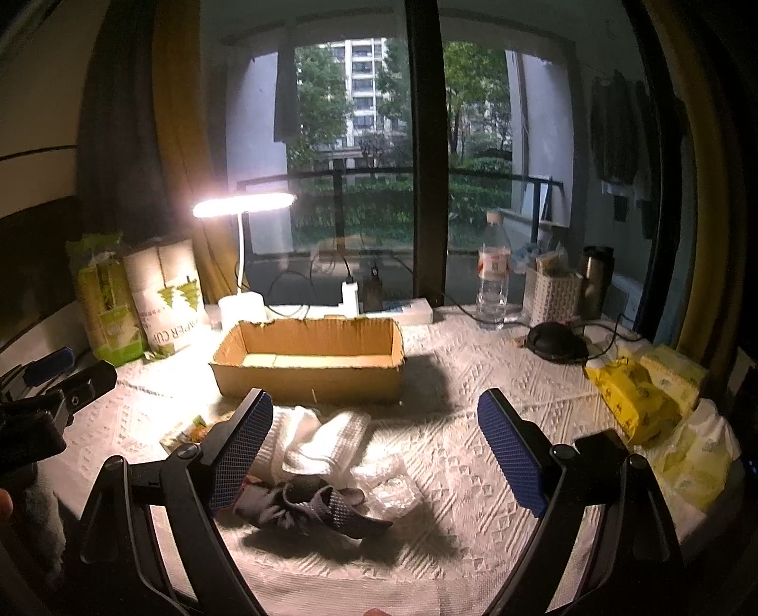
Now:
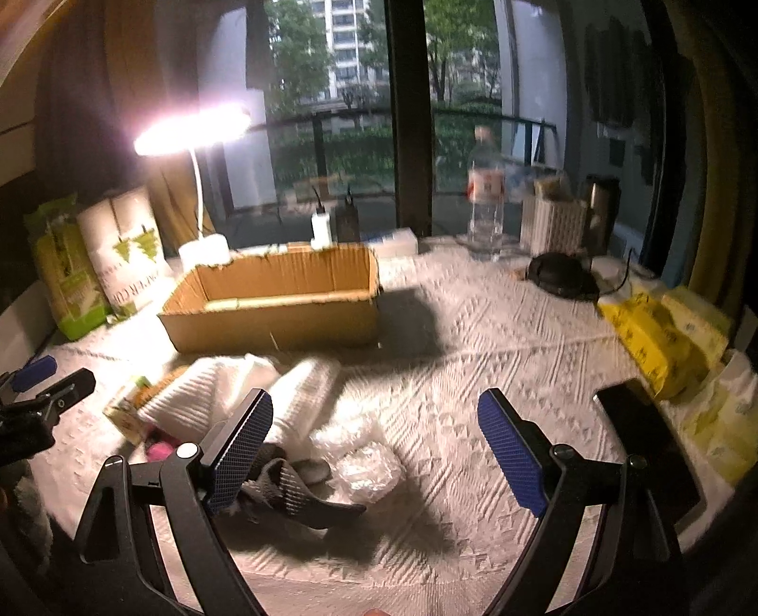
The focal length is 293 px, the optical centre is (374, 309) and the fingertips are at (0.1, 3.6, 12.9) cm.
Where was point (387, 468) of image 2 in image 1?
[411, 492]
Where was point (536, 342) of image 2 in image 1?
[529, 402]
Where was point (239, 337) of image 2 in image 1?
[284, 390]
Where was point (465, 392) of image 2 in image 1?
[469, 441]
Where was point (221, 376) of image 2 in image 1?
[283, 423]
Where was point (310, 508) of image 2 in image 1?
[352, 521]
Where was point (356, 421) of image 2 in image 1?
[387, 459]
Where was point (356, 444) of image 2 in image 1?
[387, 476]
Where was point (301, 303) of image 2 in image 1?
[341, 367]
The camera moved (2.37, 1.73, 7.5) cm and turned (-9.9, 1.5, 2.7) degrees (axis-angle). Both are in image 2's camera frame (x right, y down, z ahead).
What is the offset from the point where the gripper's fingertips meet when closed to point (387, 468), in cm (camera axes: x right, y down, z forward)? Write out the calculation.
Same point in image 1: (411, 492)
Lens distortion: too large to triangulate
Depth by eye ≈ 15.8 cm
Right of the camera ≈ 0.8 cm
Down from the camera ≈ 9.6 cm
Offset = (right, down, depth) - fingertips = (0.8, 9.6, 15.8) - (0.1, 3.6, 12.9) = (0.7, 6.0, 2.9) cm
Is that point where the fingertips would close? no
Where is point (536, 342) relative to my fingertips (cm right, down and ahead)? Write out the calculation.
Same point in image 1: (529, 402)
Lens distortion: too large to triangulate
Depth by eye ≈ 29.2 cm
Right of the camera ≈ 18.3 cm
Down from the camera ≈ 3.7 cm
Offset = (right, down, depth) - fingertips = (18.3, 3.7, 29.2) - (0.1, 3.6, 12.9) = (18.2, 0.1, 16.3) cm
Is that point where the fingertips would close? no
